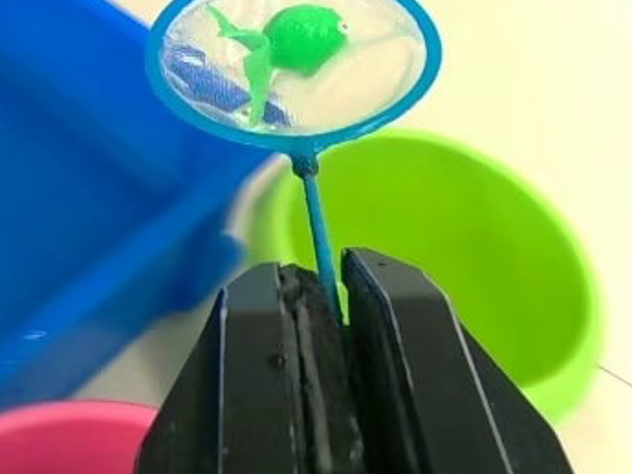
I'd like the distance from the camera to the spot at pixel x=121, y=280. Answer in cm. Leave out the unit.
21
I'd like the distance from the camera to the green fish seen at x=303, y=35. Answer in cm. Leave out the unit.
18
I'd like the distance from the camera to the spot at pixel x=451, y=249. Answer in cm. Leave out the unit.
29
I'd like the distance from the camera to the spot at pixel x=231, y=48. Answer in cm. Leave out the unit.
18
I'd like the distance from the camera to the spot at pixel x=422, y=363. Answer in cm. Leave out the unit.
7
